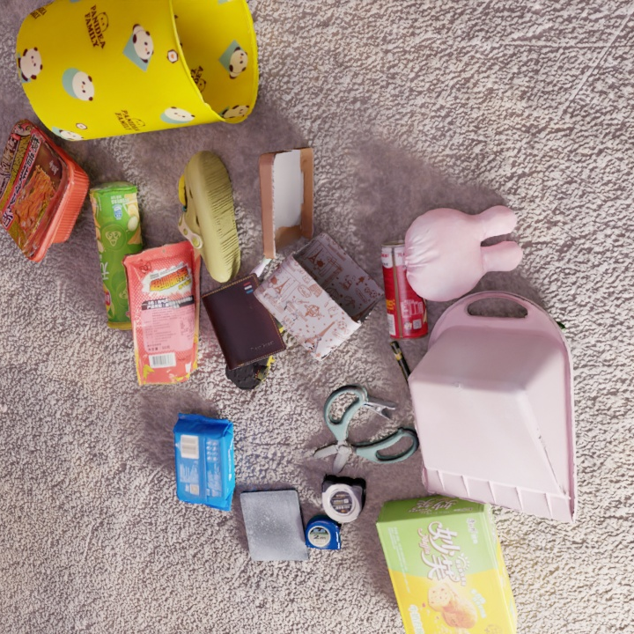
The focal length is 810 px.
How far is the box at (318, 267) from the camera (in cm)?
107.5
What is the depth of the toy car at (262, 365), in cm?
120.2
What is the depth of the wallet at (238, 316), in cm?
117.3
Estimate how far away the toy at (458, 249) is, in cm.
105.7
